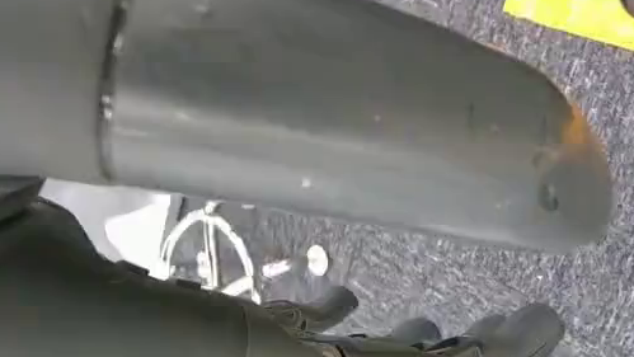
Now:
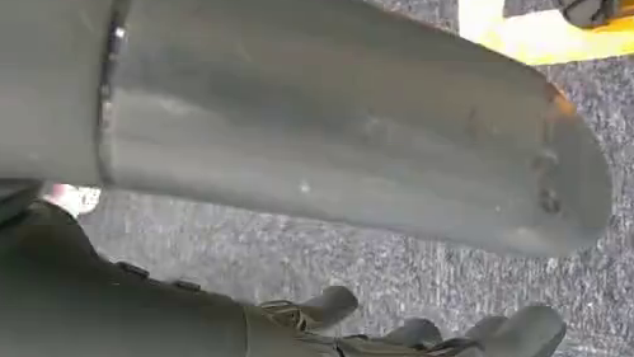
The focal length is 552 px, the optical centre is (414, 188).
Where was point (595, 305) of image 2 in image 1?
[543, 281]
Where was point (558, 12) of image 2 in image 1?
out of view
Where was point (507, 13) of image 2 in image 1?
out of view
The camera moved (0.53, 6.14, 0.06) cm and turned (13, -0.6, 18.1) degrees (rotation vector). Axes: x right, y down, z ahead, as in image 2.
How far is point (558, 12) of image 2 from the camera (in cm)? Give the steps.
In image 1: out of view, so can't triangulate
Estimated depth ≈ 59.9 cm
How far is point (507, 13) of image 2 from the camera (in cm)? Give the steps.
In image 1: out of view, so can't triangulate
Estimated depth ≈ 63.9 cm
